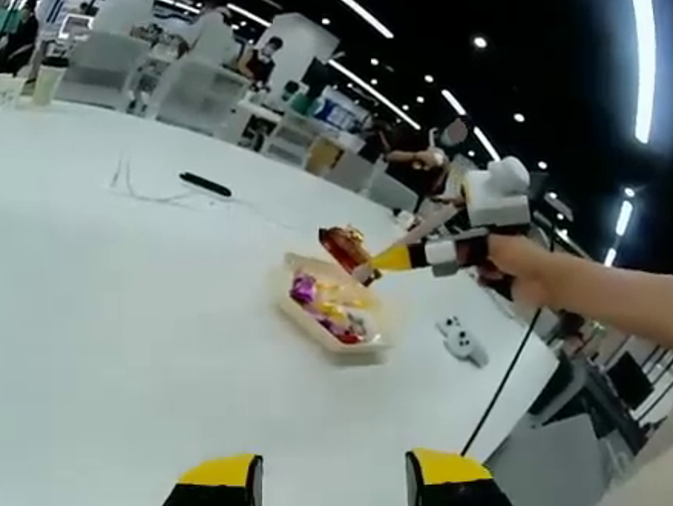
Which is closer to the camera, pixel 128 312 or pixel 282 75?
pixel 128 312

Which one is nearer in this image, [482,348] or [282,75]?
[482,348]

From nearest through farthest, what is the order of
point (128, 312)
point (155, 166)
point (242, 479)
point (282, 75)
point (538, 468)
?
point (242, 479) → point (128, 312) → point (538, 468) → point (155, 166) → point (282, 75)

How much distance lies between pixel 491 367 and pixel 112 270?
80.3 centimetres

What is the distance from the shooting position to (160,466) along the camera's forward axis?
171 millimetres

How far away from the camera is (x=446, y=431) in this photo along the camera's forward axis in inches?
15.62

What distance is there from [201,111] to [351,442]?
6.170ft

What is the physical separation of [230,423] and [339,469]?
11.3cm

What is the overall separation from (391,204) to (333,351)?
4.884 ft

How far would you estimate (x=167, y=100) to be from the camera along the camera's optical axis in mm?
1470

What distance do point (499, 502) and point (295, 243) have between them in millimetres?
612

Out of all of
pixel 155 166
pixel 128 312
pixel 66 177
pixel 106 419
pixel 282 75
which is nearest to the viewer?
pixel 106 419

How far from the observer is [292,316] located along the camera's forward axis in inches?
16.83

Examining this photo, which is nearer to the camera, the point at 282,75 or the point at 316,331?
the point at 316,331

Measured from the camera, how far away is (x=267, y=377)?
1.030 ft

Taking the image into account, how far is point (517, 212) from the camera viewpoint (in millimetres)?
302

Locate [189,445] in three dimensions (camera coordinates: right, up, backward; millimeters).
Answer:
(-116, -146, -201)

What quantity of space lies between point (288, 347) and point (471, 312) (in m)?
0.814

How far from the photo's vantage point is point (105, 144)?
55.9cm

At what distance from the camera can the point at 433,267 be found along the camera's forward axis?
0.333 metres

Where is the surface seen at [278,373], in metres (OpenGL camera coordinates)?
(-0.063, -0.128, -0.329)

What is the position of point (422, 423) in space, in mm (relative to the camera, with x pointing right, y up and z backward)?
(119, -228, -386)

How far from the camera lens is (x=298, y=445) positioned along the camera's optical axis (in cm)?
26.1
